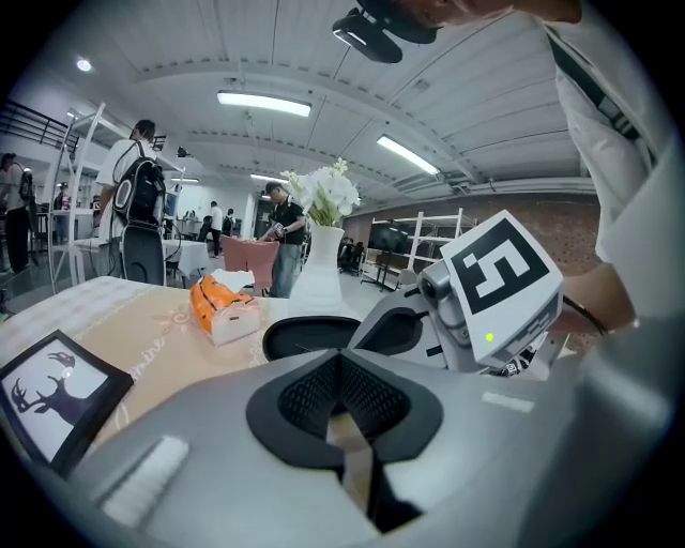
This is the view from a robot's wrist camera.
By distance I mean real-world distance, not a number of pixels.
Estimate the distance that separates pixel (420, 254) and pixel (389, 345).
437 cm
Depth difference? pixel (373, 277) vs. pixel (389, 345).
494 cm
Which of pixel (387, 188) and pixel (308, 134) is at the greater distance from the camera?
Pixel (387, 188)
Identify whichever of pixel (288, 222) and pixel (420, 254) lies farther from the camera.
Pixel (420, 254)
